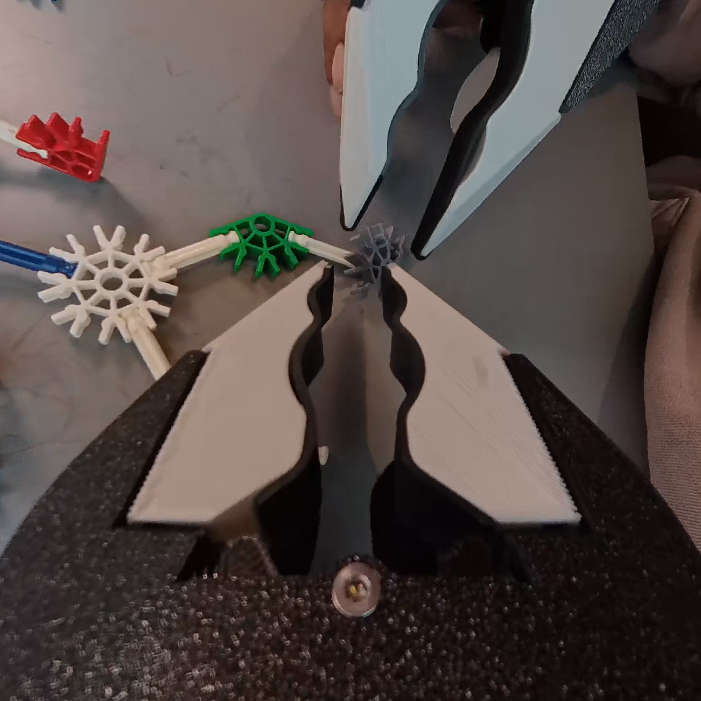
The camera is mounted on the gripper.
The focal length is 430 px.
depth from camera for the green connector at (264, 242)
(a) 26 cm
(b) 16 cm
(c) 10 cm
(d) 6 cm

(b) 16 cm

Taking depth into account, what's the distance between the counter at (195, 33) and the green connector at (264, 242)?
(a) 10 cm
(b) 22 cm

(a) 10 cm

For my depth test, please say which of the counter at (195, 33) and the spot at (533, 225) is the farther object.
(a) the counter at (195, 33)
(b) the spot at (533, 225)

(b) the spot at (533, 225)

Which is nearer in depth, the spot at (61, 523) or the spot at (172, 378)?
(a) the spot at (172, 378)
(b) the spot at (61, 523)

(b) the spot at (61, 523)

